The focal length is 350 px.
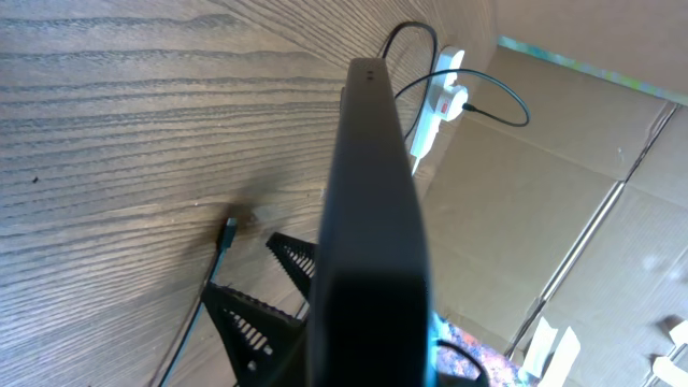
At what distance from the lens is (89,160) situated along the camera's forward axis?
16.6 centimetres

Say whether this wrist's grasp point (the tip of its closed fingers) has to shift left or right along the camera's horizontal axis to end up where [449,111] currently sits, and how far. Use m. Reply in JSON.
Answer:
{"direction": "right", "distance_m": 0.178}

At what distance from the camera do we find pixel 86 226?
0.180m

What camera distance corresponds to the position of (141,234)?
0.698 feet

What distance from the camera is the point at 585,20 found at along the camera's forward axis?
24.76 inches

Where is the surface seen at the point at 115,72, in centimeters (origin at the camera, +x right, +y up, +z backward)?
(-10.4, 5.5, -15.7)

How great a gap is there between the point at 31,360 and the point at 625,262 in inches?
46.02

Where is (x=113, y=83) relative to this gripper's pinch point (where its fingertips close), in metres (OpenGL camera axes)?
(-0.105, 0.085, -0.064)

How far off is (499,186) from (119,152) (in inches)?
39.89

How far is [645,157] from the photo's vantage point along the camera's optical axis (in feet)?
2.853

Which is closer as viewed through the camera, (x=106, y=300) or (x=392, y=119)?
(x=392, y=119)

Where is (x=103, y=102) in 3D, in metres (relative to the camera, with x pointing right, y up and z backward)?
(-0.111, 0.042, -0.159)

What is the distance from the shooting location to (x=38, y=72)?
134mm

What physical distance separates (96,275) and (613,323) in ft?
3.903

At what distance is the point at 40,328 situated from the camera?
0.604 feet

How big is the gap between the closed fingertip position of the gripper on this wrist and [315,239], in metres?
0.373

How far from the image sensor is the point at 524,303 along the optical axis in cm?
103.0

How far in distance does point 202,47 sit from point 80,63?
6.1cm

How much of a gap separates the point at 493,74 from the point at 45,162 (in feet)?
3.468

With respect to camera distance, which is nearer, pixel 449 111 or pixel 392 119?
pixel 392 119

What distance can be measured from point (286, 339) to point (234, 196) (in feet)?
0.377

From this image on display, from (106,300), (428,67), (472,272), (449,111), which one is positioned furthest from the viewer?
(472,272)

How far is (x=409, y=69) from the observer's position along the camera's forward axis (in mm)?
468

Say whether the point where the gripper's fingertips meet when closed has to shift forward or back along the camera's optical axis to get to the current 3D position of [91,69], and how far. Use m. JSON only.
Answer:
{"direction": "forward", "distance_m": 0.054}

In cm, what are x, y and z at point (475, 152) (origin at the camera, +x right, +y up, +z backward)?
(38.8, 12.5, -103.4)

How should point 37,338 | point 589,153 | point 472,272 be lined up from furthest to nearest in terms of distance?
point 472,272 → point 589,153 → point 37,338

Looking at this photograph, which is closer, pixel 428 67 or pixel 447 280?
pixel 428 67
